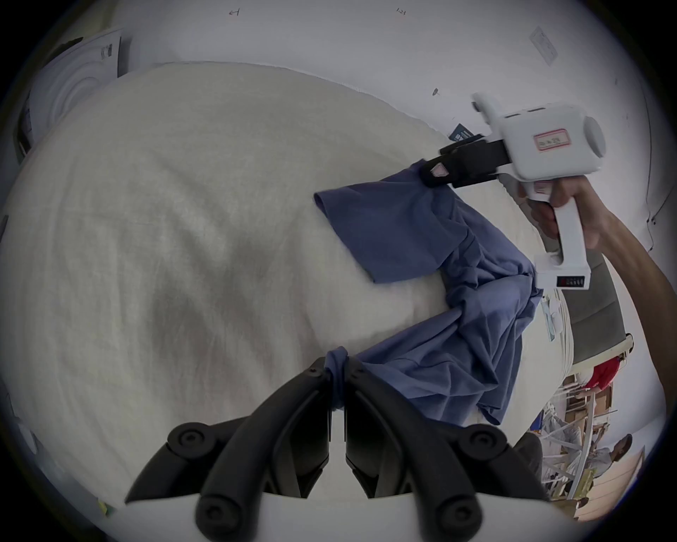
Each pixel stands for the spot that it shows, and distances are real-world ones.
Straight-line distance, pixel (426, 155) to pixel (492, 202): 0.305 m.
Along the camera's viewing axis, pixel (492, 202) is 0.487 m out.
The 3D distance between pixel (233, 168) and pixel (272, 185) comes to 0.048 m.
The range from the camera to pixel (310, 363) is 0.128 m.
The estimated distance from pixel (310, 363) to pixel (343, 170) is 0.211 m.
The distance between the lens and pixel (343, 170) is 0.225 m.
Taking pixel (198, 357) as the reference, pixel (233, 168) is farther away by 0.065 m.
